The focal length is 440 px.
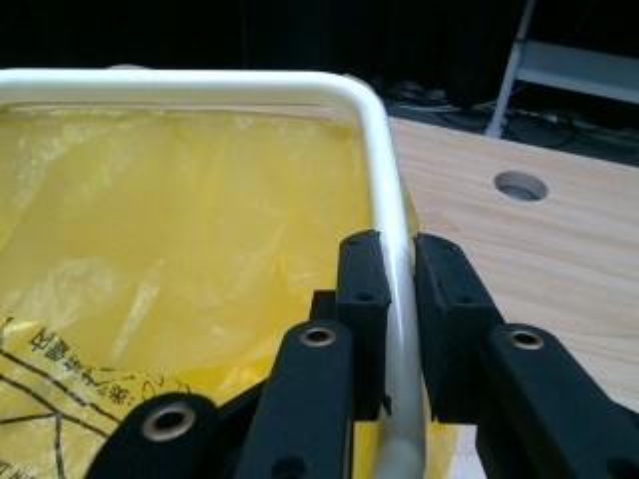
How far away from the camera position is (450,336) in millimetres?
70

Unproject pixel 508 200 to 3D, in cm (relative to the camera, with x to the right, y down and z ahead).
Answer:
(17.0, -3.5, 37.5)

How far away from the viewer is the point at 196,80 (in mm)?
160

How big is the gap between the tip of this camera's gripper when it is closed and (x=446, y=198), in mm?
287

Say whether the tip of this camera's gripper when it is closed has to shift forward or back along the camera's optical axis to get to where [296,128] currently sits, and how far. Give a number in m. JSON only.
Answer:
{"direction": "forward", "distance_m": 0.060}

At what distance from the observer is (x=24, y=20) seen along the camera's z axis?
1.161m

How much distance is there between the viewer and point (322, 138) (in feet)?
0.556

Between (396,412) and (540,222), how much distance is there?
328 mm

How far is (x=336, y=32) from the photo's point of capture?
4.932 ft

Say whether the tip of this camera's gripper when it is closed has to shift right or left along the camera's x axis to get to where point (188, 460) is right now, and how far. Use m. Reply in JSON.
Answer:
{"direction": "left", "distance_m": 0.034}

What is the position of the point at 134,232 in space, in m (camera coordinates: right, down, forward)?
(-0.078, -0.003, 0.191)

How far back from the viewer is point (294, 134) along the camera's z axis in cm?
17.2

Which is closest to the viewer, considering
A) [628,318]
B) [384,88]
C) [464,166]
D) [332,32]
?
[628,318]

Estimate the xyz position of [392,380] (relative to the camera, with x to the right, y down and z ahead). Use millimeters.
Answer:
(14, 26, 79)

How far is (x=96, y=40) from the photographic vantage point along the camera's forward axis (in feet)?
4.357

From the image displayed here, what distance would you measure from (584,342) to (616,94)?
5.392ft

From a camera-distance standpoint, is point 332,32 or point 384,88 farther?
point 384,88

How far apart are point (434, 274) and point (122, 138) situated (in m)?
0.147

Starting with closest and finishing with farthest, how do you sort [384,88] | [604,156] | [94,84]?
[94,84]
[604,156]
[384,88]

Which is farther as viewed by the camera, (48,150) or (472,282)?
(48,150)

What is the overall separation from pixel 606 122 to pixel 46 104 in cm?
216.1

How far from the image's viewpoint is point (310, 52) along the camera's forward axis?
1.463 metres

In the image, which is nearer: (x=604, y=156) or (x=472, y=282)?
(x=472, y=282)

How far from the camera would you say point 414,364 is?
0.081 meters

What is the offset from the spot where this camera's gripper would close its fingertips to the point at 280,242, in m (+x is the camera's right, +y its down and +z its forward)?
(-0.035, -0.005, 0.074)

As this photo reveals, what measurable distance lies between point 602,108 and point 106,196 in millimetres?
2132

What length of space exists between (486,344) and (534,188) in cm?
37.2
